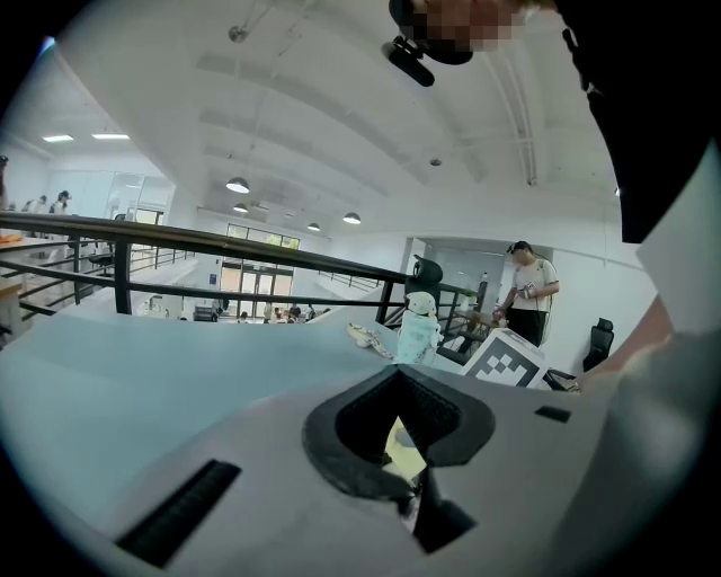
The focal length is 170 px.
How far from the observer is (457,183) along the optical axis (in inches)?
141.07

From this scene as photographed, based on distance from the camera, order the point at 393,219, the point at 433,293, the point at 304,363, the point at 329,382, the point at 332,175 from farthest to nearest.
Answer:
the point at 393,219
the point at 332,175
the point at 433,293
the point at 304,363
the point at 329,382

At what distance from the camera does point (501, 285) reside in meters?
3.879

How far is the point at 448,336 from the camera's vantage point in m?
2.155

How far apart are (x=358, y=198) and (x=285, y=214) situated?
3.000 m

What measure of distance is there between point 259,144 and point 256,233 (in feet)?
11.836

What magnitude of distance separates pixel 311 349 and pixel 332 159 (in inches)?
190.34

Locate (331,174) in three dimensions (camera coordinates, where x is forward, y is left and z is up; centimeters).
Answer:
(443.2, 73.9, 318.3)

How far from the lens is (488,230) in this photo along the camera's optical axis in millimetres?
3126

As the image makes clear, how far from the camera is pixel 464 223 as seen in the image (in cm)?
354.3

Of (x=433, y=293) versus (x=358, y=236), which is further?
(x=358, y=236)

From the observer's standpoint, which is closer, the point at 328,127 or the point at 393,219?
the point at 328,127

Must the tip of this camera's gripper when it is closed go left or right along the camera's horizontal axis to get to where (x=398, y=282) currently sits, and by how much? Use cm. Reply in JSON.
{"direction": "right", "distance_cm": 27.8}

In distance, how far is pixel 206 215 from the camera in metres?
4.895

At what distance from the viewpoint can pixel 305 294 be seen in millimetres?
6767

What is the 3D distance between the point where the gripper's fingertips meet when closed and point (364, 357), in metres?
0.387

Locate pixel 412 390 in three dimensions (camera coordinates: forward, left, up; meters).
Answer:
(0.071, -0.027, -0.052)

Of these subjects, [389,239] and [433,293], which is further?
[389,239]

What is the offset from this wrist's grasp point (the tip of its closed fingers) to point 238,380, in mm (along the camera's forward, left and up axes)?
(141, 229, -130)

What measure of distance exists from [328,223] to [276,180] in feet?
8.460

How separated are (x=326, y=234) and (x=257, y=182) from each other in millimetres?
3252

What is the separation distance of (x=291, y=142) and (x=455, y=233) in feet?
15.061

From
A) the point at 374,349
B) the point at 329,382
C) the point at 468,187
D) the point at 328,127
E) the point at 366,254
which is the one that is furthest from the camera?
the point at 366,254

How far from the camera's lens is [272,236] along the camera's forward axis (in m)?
6.241

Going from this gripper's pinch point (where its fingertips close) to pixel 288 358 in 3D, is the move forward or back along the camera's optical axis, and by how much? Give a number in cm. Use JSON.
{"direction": "forward", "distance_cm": 26.1}

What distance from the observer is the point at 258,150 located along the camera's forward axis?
3.331 metres

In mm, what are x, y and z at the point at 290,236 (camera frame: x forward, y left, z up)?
(6504, 2731, 1898)
